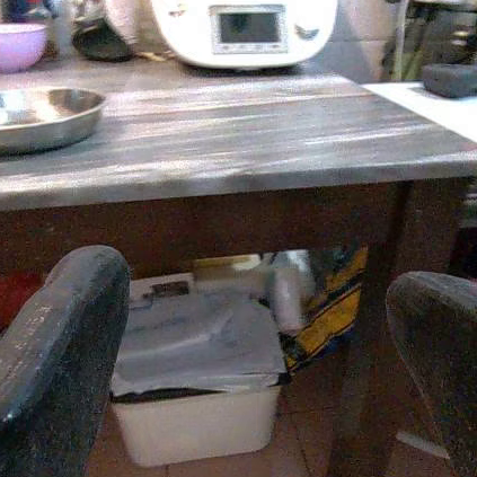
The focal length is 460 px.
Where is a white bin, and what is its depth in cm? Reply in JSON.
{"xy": [182, 430], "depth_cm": 91.3}
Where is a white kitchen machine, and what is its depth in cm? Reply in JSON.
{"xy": [219, 24], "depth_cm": 69.3}
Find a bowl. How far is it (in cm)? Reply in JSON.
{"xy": [24, 109], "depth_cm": 46.6}
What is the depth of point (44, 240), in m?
0.37
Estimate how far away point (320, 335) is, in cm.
97.4
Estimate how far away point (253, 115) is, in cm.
51.5
